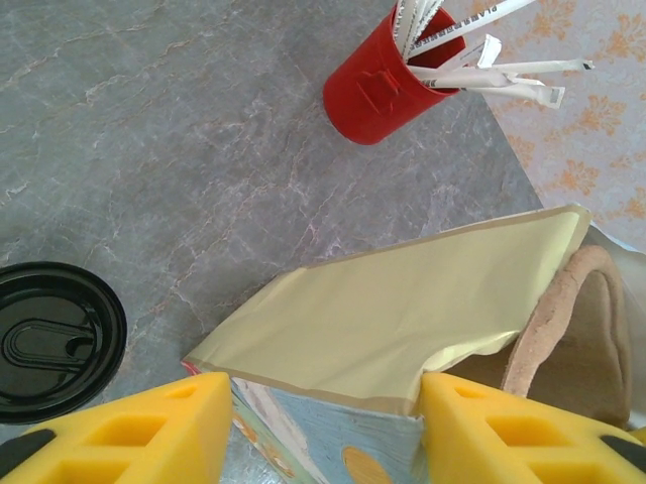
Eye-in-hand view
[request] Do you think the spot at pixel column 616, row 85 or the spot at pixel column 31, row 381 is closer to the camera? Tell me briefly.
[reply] It's the spot at pixel column 31, row 381.
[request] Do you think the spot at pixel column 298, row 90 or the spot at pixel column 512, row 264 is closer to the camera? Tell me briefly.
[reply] It's the spot at pixel column 512, row 264.
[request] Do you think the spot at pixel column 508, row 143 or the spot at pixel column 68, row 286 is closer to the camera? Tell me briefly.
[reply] It's the spot at pixel column 68, row 286.
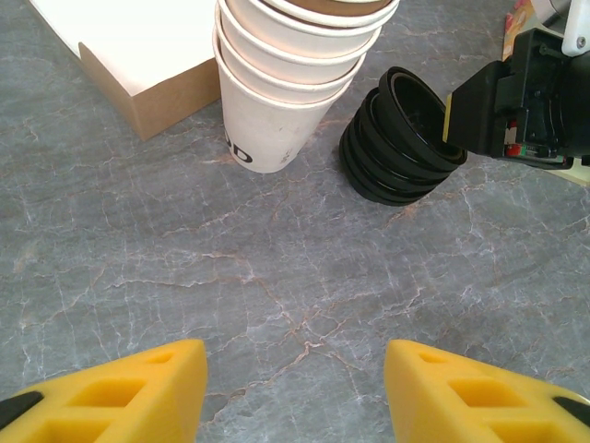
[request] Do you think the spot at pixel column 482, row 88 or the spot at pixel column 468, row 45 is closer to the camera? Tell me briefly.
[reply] It's the spot at pixel column 482, row 88.
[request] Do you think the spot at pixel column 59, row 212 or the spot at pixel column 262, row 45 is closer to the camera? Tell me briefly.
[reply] It's the spot at pixel column 262, row 45.
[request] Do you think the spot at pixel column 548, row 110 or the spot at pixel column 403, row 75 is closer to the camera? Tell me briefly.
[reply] It's the spot at pixel column 548, row 110.
